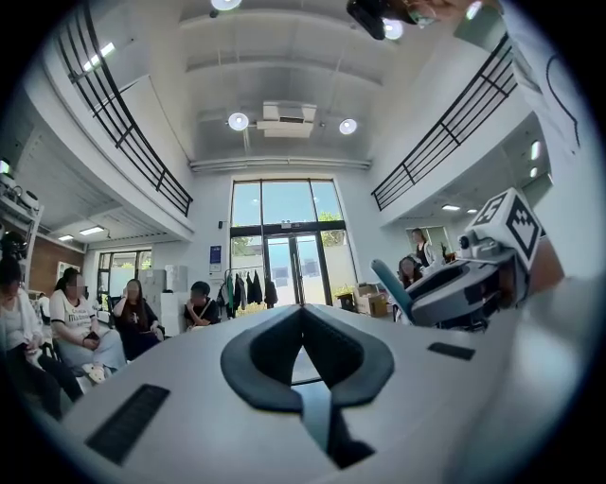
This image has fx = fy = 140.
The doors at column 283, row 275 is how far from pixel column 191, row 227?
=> 2.24 metres.
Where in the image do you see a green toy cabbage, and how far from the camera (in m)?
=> This image doesn't seem to have a green toy cabbage in it.
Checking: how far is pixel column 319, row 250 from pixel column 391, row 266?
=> 1.91 metres.
